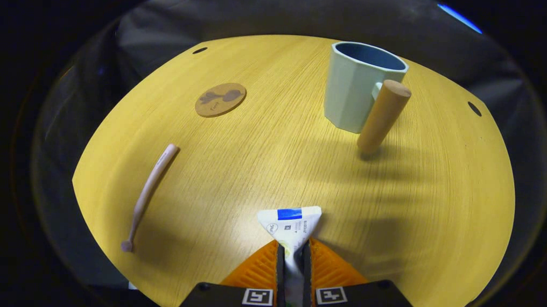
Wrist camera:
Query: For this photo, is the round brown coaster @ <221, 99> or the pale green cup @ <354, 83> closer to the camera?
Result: the pale green cup
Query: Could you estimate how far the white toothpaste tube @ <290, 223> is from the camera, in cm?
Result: 11.6 cm
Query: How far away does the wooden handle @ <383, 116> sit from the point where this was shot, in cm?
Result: 10.3 cm
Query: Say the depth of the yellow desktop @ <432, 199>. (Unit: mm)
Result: 125 mm
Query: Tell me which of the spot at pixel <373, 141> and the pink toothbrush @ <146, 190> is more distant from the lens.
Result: the pink toothbrush @ <146, 190>
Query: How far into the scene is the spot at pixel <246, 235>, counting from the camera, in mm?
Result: 137 mm
